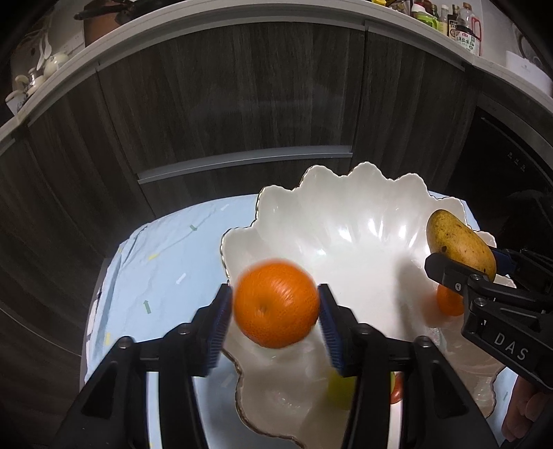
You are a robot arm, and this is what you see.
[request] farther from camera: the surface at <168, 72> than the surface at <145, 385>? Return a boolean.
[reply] True
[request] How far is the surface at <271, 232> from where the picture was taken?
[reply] 187 millimetres
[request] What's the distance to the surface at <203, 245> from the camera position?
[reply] 234 millimetres
